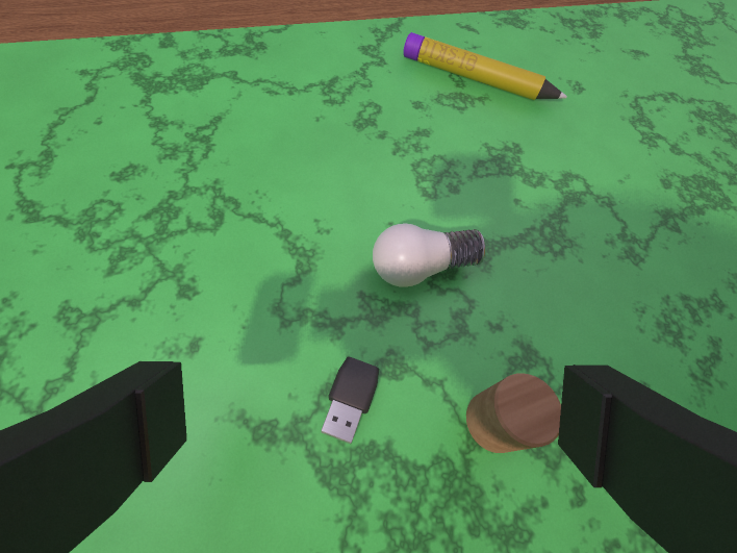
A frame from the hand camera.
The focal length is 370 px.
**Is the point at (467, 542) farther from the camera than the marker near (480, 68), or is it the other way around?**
the marker near (480, 68)

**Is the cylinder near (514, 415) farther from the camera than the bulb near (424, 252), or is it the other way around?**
the bulb

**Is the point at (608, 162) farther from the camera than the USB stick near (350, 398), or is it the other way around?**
the point at (608, 162)

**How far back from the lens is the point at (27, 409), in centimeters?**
around 13.5 centimeters

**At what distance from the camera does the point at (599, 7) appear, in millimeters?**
around 327 millimeters

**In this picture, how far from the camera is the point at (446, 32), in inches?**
around 11.2 inches

